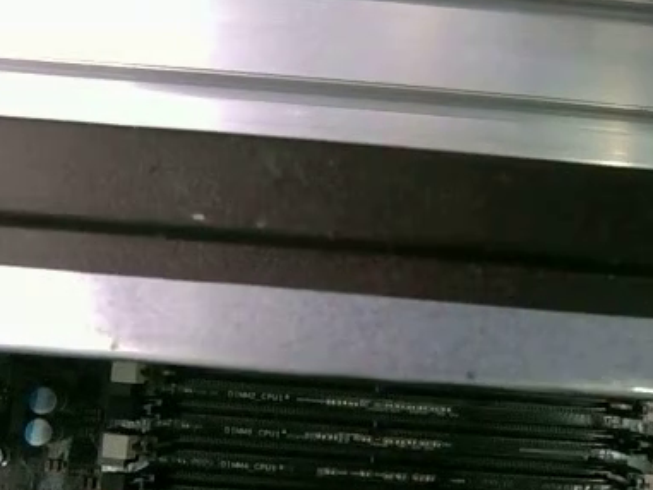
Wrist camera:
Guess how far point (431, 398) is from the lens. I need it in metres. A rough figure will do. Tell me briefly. The range from the camera to point (431, 398) is 0.19 metres.
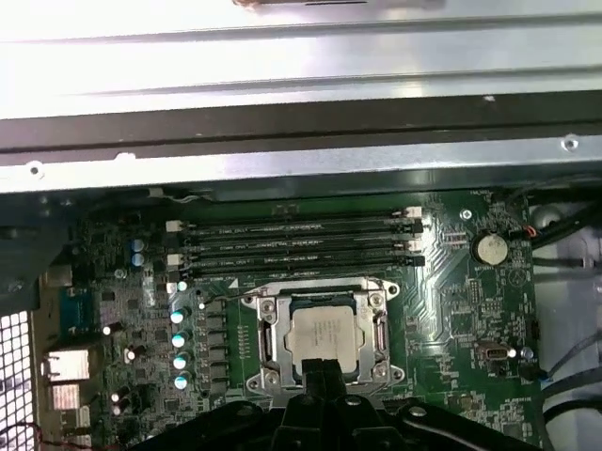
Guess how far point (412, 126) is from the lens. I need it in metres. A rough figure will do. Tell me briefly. The range from the camera to point (412, 126) is 0.09 metres.
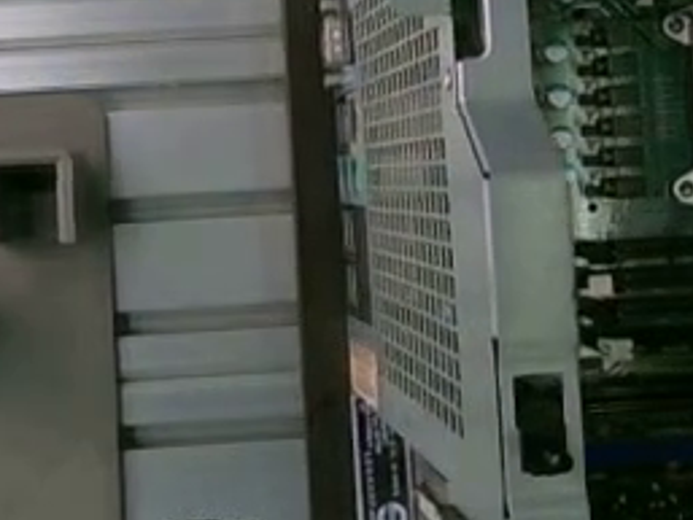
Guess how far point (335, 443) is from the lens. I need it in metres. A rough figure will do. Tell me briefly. The range from the camera to point (335, 443) is 0.37 metres.
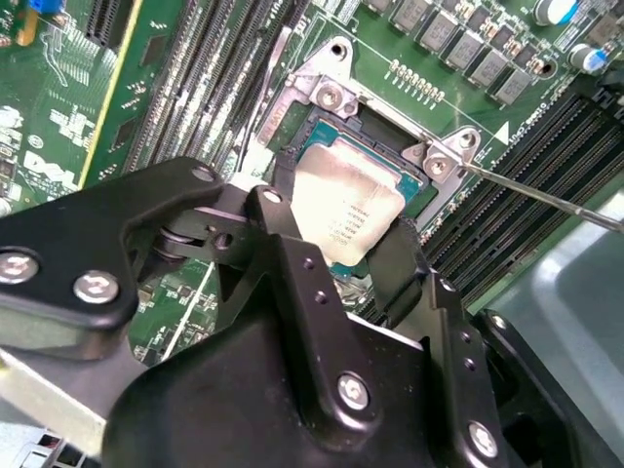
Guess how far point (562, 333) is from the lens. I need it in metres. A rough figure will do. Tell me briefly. The range from the camera to point (562, 333) is 0.14 metres.
